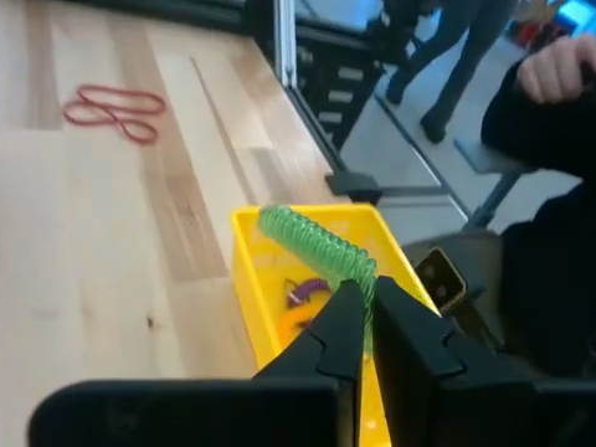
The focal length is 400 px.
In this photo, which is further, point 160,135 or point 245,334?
point 160,135

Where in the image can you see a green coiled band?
(311, 242)

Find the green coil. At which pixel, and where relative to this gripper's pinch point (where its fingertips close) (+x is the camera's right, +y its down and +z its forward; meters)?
(365,288), offset (-0.003, -0.004, -0.008)

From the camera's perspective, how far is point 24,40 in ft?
1.269

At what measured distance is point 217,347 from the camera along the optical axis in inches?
9.76

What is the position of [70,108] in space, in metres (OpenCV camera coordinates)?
(-0.186, -0.094, 0.346)

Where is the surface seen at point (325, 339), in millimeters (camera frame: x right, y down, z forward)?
(5, 20, 70)

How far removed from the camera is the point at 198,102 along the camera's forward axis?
0.413 meters

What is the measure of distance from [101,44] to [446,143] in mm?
2453

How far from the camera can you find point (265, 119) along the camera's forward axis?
0.434m

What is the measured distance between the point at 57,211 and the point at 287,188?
17.8cm

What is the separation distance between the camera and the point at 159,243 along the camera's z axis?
0.285m

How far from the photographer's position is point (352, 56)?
629 millimetres

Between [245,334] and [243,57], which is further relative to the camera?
[243,57]

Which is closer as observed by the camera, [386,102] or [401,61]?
[401,61]

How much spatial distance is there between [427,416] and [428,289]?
10.42 inches

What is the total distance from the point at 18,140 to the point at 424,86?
320.0 cm

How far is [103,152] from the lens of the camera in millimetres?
325

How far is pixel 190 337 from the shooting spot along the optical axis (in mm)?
247
